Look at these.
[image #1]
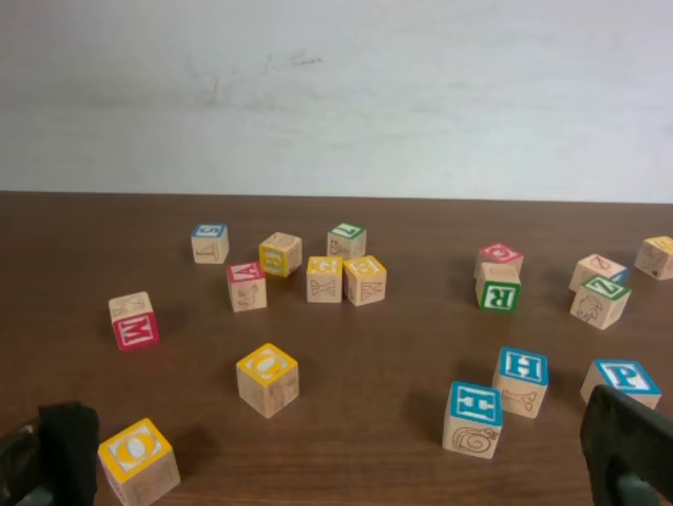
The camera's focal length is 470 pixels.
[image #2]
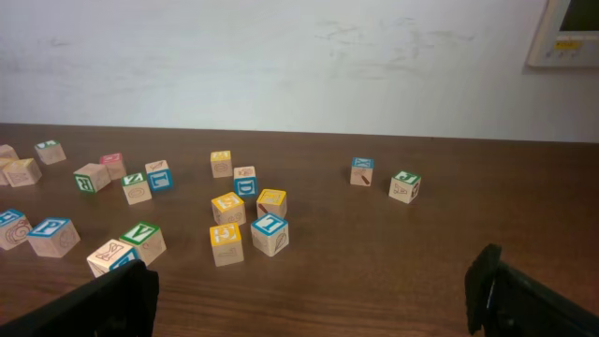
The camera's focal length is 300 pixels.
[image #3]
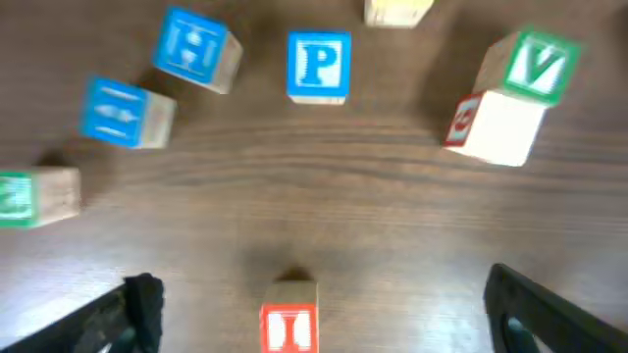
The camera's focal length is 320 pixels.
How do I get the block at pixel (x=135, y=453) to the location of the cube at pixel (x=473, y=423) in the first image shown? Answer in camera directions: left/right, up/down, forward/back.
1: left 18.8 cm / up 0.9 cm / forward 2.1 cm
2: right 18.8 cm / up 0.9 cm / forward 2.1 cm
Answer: 2
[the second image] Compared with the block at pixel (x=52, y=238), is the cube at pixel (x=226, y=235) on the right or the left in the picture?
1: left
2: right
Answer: 2
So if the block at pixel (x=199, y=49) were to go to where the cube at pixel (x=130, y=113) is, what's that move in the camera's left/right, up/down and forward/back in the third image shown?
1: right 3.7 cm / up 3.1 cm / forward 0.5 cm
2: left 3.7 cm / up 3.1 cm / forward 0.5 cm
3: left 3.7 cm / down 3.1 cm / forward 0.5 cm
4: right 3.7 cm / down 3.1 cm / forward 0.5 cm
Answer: 3
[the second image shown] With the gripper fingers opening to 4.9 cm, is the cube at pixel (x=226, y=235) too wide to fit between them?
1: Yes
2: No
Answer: 2
